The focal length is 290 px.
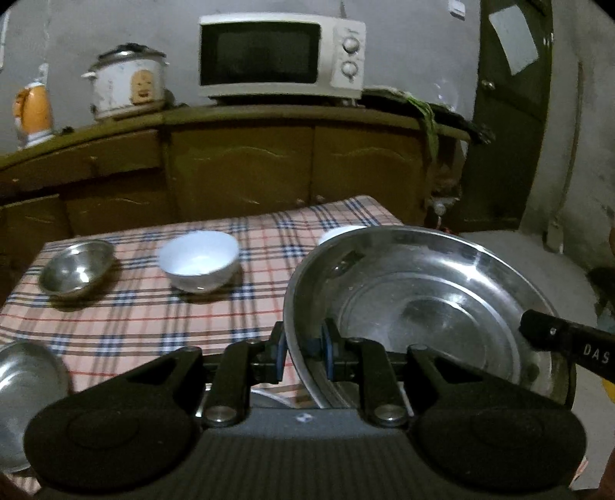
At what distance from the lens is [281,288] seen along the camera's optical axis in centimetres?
44.1

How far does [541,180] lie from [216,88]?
215.9 cm

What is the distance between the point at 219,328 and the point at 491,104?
1.674 meters

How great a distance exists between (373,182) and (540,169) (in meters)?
1.739

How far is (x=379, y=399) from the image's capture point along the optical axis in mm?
66

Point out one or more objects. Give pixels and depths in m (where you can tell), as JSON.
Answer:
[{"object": "wooden cabinet", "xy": [238, 173], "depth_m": 0.687}, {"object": "orange kettle", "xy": [33, 110]}, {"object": "microwave", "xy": [281, 56], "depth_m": 0.601}, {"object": "white bowl", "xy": [198, 260], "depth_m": 0.437}, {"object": "small steel bowl", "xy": [77, 267], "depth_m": 0.404}, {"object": "checked table", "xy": [154, 319], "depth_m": 0.360}]

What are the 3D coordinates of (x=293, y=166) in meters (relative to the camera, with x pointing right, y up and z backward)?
(-0.034, 0.246, -0.704)

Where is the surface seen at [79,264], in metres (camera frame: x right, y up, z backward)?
(-0.417, -0.003, -0.406)

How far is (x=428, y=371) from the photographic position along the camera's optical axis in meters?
0.077

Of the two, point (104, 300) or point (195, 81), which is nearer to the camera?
point (104, 300)

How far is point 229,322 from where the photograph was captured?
373mm

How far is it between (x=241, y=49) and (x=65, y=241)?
0.645m

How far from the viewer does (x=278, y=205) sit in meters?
0.751

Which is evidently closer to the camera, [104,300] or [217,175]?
[104,300]

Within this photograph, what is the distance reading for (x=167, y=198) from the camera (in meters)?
0.688

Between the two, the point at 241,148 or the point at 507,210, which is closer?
the point at 241,148

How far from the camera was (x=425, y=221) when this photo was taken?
911mm

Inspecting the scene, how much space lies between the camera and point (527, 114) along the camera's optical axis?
4.036 feet
